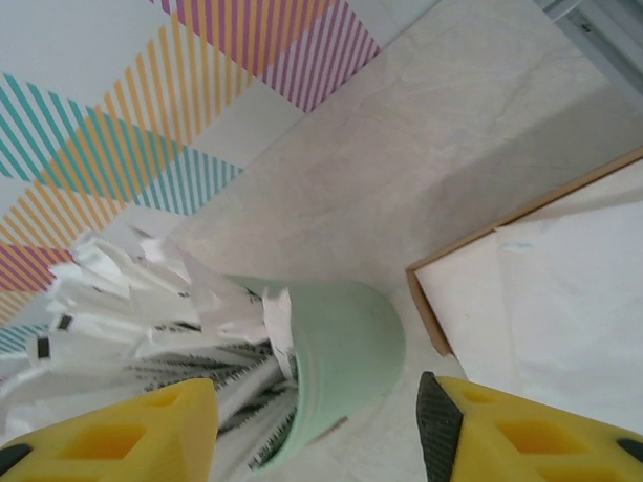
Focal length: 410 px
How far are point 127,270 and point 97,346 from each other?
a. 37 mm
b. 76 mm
a
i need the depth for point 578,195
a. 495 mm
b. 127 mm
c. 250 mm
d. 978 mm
c
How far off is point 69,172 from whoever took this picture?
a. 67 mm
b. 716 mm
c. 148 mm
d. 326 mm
d
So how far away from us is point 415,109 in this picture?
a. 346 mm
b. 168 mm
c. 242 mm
a
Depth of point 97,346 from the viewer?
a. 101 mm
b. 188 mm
b
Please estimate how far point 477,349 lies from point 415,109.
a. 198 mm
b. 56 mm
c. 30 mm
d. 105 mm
a
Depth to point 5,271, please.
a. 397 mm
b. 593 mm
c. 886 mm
a
